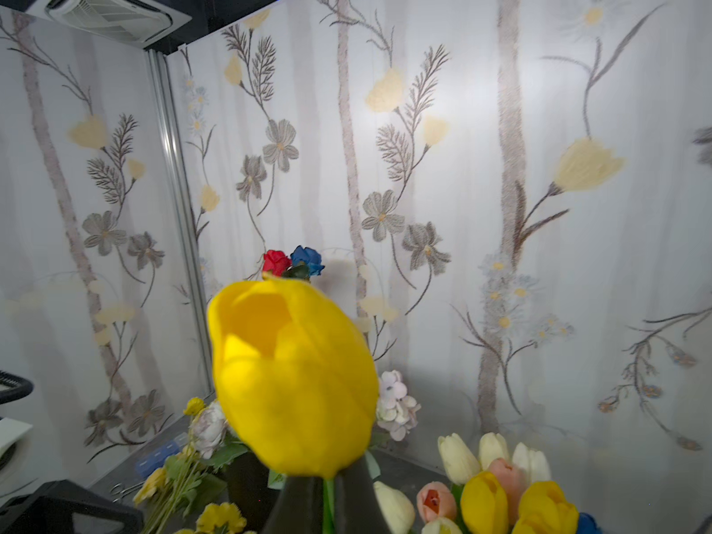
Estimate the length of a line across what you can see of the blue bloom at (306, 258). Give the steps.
Physical size ≈ 6.4 cm
Endpoints: (293, 251), (322, 268)
Size in the image = sqrt((322 - 293)^2 + (268 - 251)^2) = 34 px
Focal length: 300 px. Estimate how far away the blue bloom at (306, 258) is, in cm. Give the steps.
Distance from the camera = focal length * physical size / size in the image = 300 * 6.4 / 34 = 56.5 cm
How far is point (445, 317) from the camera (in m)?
0.604
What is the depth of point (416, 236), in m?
0.603
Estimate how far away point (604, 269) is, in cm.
46.1
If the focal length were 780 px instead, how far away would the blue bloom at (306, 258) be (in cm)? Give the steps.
Distance from the camera = focal length * physical size / size in the image = 780 * 6.4 / 34 = 146.8 cm
